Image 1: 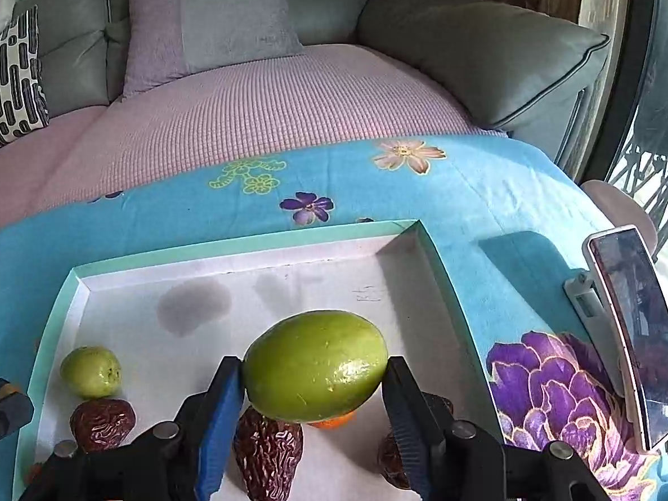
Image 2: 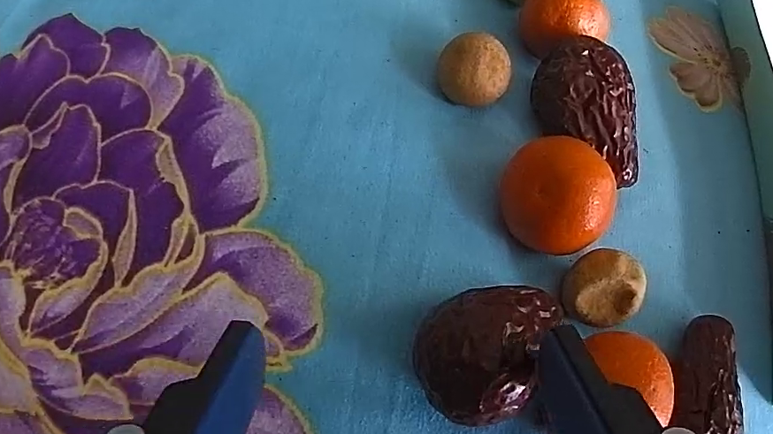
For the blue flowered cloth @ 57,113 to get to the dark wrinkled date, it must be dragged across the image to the right.
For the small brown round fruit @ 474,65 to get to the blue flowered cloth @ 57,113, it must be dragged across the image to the left.
